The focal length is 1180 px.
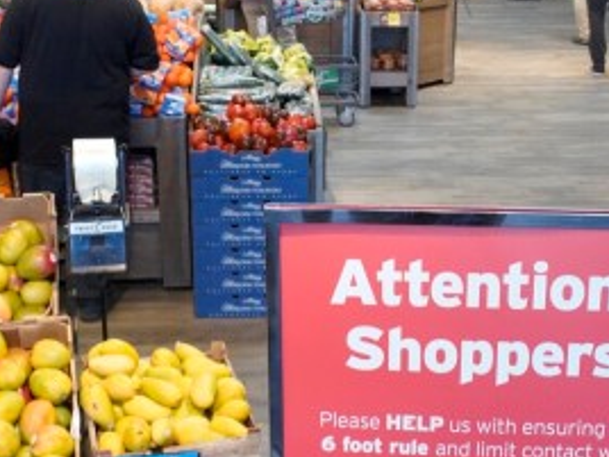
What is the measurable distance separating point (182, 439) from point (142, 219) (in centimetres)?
305

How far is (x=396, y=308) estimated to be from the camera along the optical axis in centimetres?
170

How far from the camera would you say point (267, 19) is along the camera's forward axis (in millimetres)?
8798

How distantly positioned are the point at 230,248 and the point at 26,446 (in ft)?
8.50

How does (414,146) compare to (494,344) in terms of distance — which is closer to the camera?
(494,344)

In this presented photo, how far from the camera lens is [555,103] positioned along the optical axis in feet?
32.0

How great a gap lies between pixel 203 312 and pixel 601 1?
262 inches

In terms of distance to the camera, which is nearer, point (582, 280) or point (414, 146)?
point (582, 280)

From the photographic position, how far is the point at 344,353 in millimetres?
1733

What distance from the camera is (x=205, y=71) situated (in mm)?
6288

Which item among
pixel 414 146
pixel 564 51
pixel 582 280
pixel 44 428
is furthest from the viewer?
pixel 564 51

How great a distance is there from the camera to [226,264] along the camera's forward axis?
5.44m

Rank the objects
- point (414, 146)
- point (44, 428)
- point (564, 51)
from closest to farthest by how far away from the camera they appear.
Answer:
point (44, 428), point (414, 146), point (564, 51)

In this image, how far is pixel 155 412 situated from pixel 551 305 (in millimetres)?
1374

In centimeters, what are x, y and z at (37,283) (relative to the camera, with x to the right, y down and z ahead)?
(-81, 16, 359)

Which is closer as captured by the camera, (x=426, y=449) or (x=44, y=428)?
(x=426, y=449)

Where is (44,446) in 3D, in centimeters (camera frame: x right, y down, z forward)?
(-62, 52, 283)

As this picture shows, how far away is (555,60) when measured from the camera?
1157 centimetres

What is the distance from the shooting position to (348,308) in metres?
1.71

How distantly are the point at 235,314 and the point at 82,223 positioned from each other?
1572 millimetres

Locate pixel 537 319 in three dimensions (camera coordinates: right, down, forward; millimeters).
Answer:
(334, 130, 1691)

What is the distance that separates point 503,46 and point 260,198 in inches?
292

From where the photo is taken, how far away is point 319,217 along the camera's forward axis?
1661 millimetres
